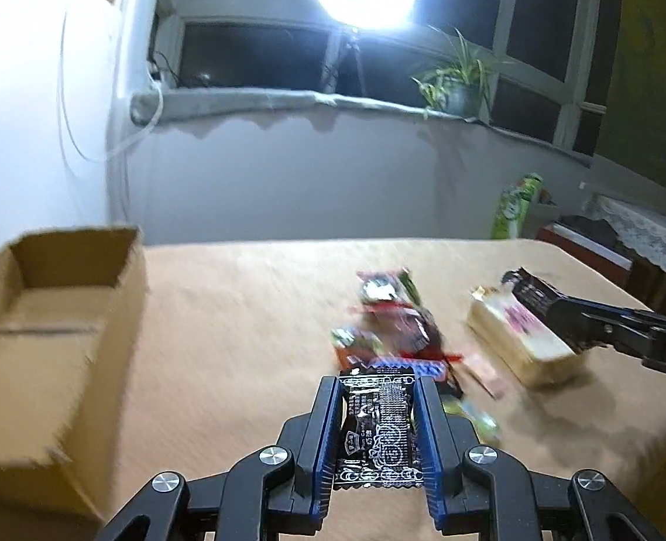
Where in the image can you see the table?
column 221, row 315
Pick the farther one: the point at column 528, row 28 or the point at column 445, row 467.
The point at column 528, row 28
